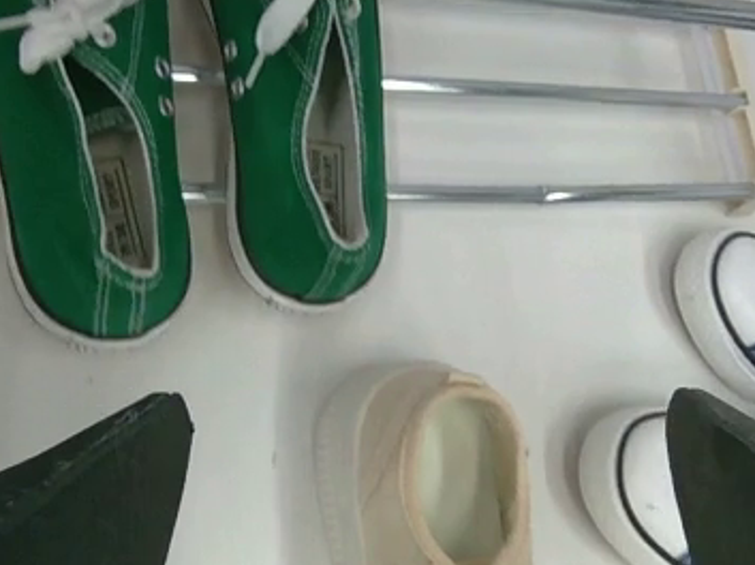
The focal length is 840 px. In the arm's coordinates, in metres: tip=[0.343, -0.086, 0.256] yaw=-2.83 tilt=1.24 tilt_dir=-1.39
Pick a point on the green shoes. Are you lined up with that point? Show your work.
Green shoes: pixel (84, 155)
Spot straight below the gripper: (228, 526)
Gap right in the picture ≈ -0.073 m
Gap up in the picture ≈ 0.118 m
Picture right, in the arm's axes = (cos(yaw), sin(yaw)) = (cos(-2.83), sin(-2.83)) = (-0.952, -0.307)
Picture up, in the arm's axes = (-sin(yaw), cos(yaw)) = (0.307, -0.952)
Move = gap right × picture right + gap up × picture up = -0.073 × (-0.952, -0.307) + 0.118 × (0.307, -0.952) = (0.106, -0.090) m
Target = tip + move = (0.343, -0.086) + (0.106, -0.090) = (0.449, -0.176) m
Distance to move = √(0.106² + (-0.090)²) = 0.139 m
Lined up (within 0.02 m)? 0.139 ≥ 0.02, so no
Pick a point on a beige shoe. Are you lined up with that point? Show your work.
Beige shoe: pixel (430, 497)
Spot straight below the gripper: (228, 526)
Gap right in the picture ≈ 0.070 m
Gap up in the picture ≈ 0.009 m
Picture right, in the arm's axes = (cos(yaw), sin(yaw)) = (cos(-2.83), sin(-2.83)) = (-0.952, -0.307)
Picture up, in the arm's axes = (-sin(yaw), cos(yaw)) = (0.307, -0.952)
Move = gap right × picture right + gap up × picture up = 0.070 × (-0.952, -0.307) + 0.009 × (0.307, -0.952) = (-0.064, -0.030) m
Target = tip + move = (0.343, -0.086) + (-0.064, -0.030) = (0.279, -0.116) m
Distance to move = √((-0.064)² + (-0.030)²) = 0.071 m
Lined up (within 0.02 m)? 0.071 ≥ 0.02, so no
